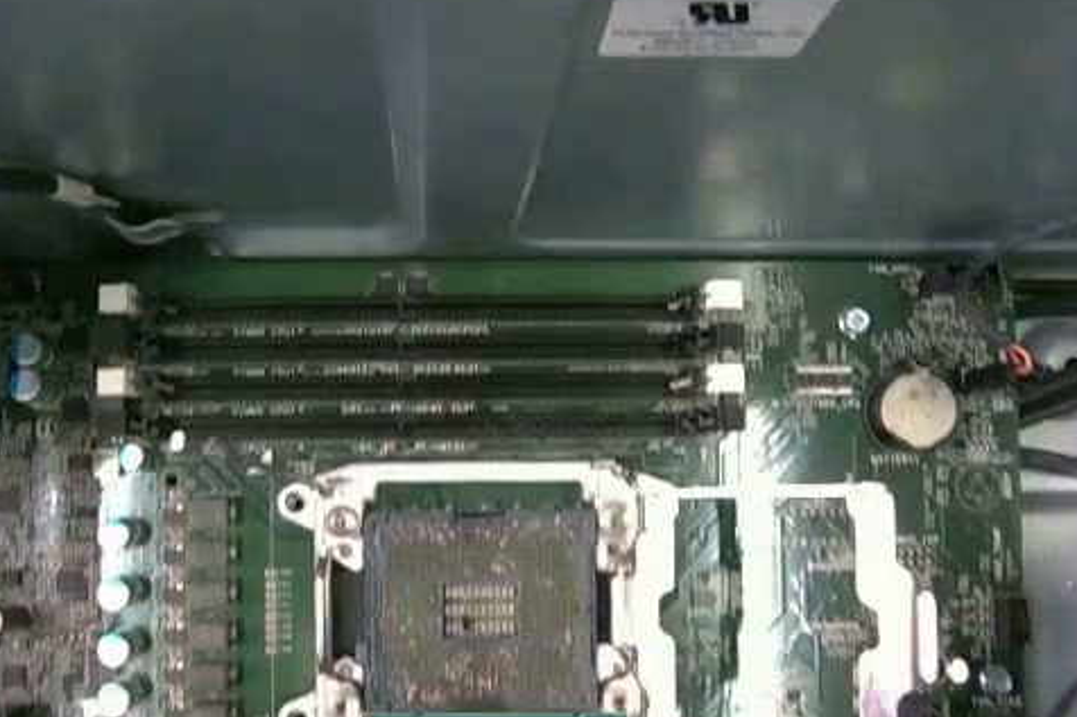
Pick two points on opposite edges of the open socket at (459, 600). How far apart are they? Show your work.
Real size ≈ 6.0 cm
Edge pixels: (360, 600), (596, 600)
Size in the image = 596 − 360 = 236 px
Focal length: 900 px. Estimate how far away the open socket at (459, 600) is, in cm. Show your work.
Depth = focal length × real size / size in the image = 900 × 6.0 / 236 = 22.9 cm
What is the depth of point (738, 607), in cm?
23.3
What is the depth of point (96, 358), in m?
0.23
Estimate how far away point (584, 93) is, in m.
0.15
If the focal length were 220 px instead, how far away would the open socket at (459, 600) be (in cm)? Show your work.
Depth = focal length × real size / size in the image = 220 × 6.0 / 236 = 5.6 cm
